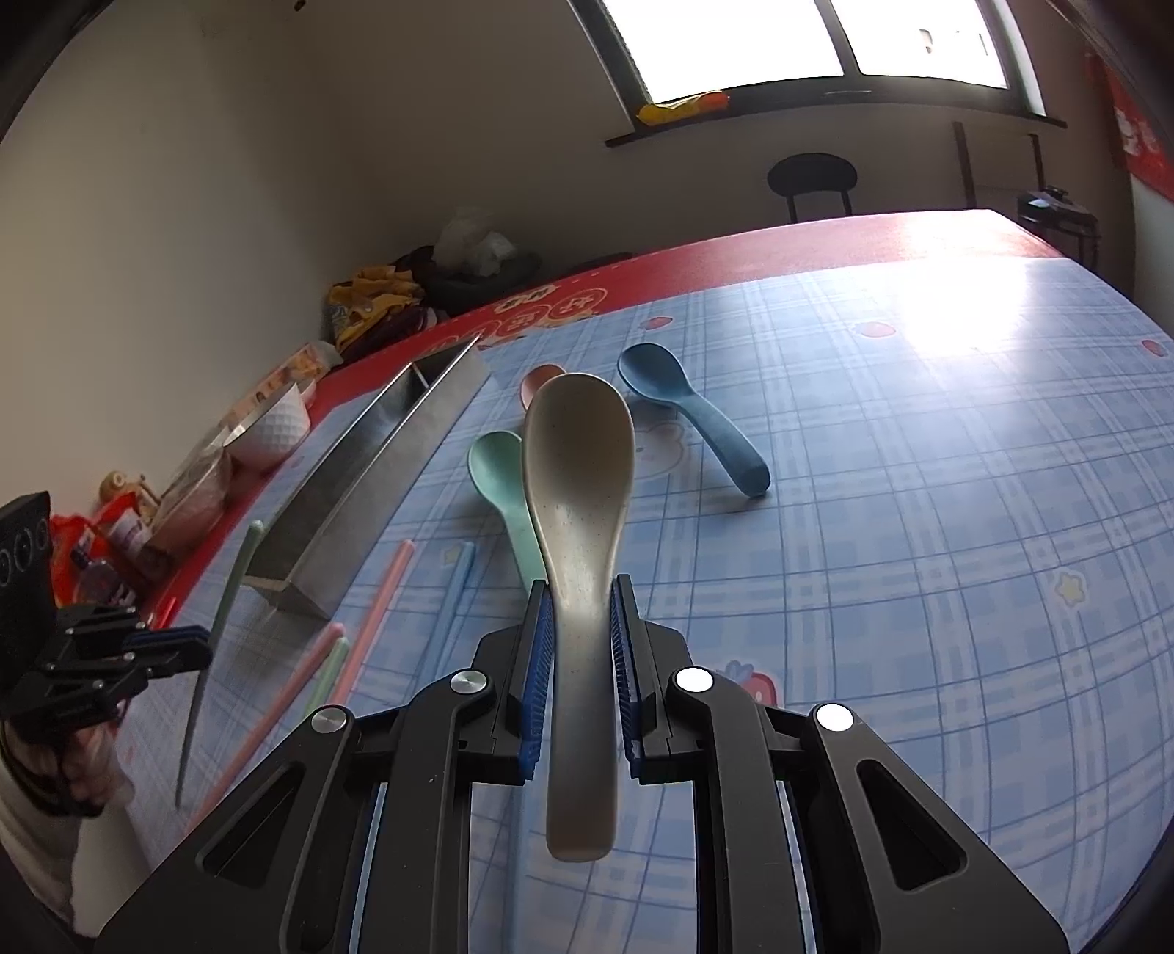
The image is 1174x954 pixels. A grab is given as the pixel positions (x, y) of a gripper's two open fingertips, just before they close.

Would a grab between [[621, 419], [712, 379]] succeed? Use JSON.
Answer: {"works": true}

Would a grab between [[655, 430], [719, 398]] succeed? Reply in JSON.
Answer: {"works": true}

